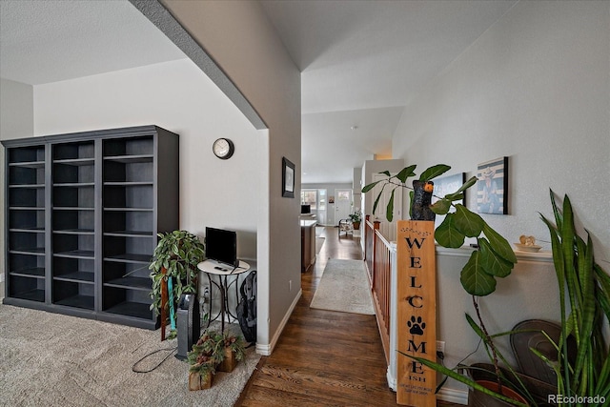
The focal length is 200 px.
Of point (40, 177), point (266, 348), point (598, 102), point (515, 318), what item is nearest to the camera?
point (598, 102)

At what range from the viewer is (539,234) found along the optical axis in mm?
1425

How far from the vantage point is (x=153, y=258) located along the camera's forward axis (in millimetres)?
2070

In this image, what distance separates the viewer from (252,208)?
2.26 m

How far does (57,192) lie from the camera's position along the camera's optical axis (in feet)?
8.11

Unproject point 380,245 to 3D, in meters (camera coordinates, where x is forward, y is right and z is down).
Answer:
(2.46, 0.92, 0.51)

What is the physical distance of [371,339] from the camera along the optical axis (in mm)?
2025

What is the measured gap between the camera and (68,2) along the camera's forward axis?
1.66m

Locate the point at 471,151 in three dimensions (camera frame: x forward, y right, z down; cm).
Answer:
(212, 173, -55)

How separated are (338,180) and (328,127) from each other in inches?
232

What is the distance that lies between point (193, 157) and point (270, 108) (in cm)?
121

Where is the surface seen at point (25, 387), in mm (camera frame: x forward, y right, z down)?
(1470, -2017, 1326)

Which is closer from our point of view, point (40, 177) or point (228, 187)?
point (228, 187)

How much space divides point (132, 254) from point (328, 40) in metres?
3.25

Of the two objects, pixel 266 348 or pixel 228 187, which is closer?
pixel 266 348

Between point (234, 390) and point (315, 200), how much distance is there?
1034 centimetres

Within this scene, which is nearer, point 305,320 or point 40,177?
point 305,320

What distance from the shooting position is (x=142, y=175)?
2.45 m

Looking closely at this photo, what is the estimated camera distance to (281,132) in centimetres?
205

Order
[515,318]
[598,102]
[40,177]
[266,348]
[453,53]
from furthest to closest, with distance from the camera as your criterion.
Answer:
[40,177] > [453,53] > [266,348] > [515,318] > [598,102]

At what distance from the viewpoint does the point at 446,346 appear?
1411 millimetres

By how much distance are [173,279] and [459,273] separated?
8.13 ft

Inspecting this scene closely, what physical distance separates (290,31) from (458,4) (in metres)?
1.41
